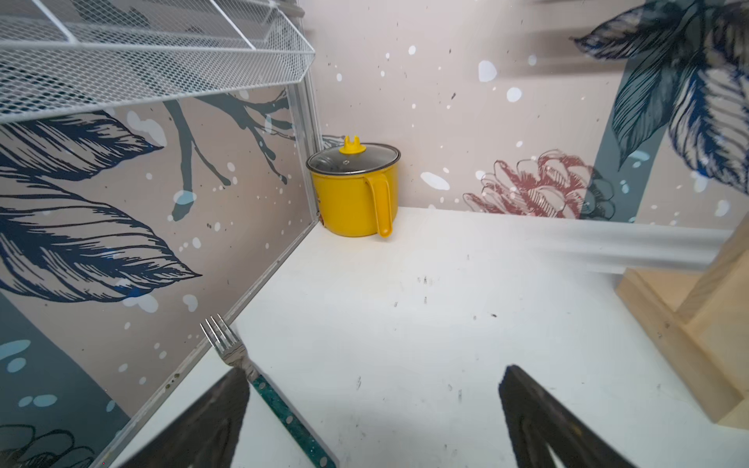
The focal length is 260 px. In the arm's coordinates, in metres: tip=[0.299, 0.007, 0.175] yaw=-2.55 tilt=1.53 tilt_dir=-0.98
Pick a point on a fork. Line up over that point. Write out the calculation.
Fork: at (224, 342)
Spot straight below the gripper: below the picture
Gap right in the picture ≈ -0.182 m
Gap up in the picture ≈ 0.150 m
Picture right, in the arm's axes = (cos(yaw), sin(yaw)) = (cos(-2.55), sin(-2.55)) = (-0.830, -0.558)
Picture up, in the arm's axes = (-sin(yaw), cos(yaw)) = (0.558, -0.830)
Move = gap right × picture right + gap up × picture up = -0.182 × (-0.830, -0.558) + 0.150 × (0.558, -0.830) = (0.235, -0.023) m
Goal = tip + move = (0.299, 0.007) + (0.235, -0.023) = (0.534, -0.016) m
Distance to move = √(0.235² + (-0.023)²) = 0.236 m
Lined up before the move (within 0.02 m)? 0.236 ≥ 0.02, so no
